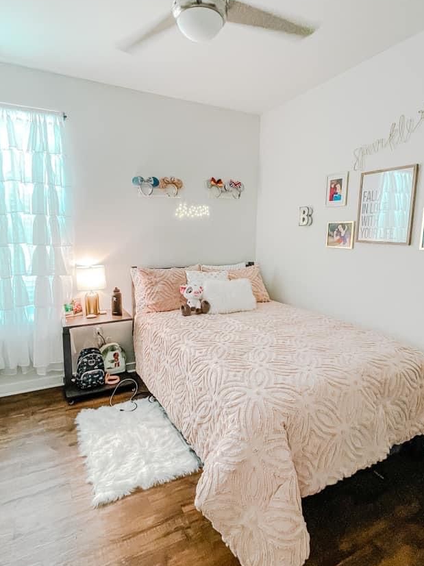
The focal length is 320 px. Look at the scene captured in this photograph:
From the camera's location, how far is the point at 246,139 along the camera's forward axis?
351 centimetres

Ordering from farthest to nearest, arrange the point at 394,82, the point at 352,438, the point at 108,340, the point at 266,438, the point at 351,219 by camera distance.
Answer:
the point at 108,340
the point at 351,219
the point at 394,82
the point at 352,438
the point at 266,438

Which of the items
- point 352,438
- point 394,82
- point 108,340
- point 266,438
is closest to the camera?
point 266,438

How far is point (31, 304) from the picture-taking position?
8.63ft

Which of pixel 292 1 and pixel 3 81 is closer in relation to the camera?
pixel 292 1

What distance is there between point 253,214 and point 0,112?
2.50 meters

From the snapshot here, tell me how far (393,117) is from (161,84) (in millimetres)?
1886

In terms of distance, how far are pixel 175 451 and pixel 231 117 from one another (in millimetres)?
3160

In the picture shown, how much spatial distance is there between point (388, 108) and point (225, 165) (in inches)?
64.2

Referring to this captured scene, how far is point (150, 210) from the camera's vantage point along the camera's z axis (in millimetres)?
3102

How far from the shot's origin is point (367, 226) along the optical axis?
7.98ft

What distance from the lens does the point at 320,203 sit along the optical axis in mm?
2857

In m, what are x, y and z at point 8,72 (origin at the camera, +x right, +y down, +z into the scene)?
(-1.57, -1.62, 2.44)

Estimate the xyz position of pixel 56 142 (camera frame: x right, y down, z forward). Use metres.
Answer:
(-1.27, -1.15, 2.60)

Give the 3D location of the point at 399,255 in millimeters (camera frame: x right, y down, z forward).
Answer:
(1296, -194, 2204)

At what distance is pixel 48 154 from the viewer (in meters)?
2.56

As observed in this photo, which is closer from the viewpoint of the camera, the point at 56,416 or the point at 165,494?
the point at 165,494

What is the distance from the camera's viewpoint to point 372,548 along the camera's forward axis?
144 cm

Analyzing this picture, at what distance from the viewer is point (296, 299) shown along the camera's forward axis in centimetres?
322

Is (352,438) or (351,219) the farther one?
(351,219)

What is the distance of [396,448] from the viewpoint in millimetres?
2053

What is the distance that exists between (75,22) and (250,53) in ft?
3.75

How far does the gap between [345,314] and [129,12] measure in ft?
8.41
